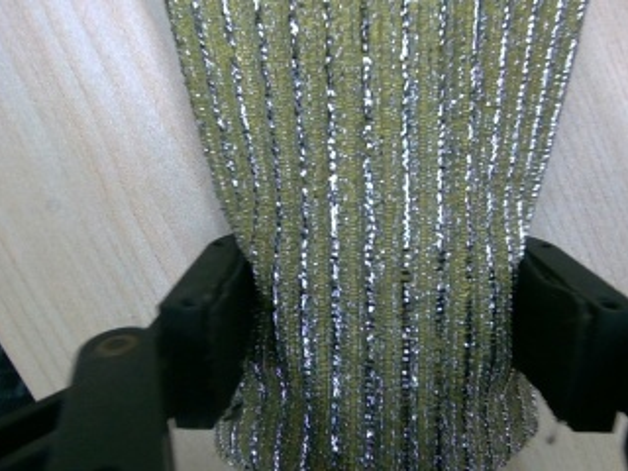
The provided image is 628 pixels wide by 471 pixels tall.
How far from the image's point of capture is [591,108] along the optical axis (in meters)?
0.101

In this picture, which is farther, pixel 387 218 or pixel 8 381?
pixel 8 381

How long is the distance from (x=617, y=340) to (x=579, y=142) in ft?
0.197

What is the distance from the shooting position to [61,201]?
110 mm

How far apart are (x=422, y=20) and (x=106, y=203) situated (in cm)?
8.6

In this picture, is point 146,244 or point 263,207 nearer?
point 263,207

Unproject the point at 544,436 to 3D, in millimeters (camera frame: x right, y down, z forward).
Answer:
(61, 53, 108)

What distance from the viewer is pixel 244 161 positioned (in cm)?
7.7

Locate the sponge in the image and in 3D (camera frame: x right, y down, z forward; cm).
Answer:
(366, 177), at (0.9, -1.0, 7.2)

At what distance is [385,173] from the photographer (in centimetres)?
7.1

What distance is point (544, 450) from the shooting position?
0.364ft

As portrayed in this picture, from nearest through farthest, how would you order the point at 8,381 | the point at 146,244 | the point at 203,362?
the point at 203,362, the point at 146,244, the point at 8,381

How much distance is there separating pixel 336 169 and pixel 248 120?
0.058 feet

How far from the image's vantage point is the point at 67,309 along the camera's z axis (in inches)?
4.48

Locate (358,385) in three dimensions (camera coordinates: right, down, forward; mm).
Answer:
(8, 27, 77)

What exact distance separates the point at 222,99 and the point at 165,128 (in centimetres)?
3.9

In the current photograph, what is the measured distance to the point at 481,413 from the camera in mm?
78

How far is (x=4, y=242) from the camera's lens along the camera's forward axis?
112 mm
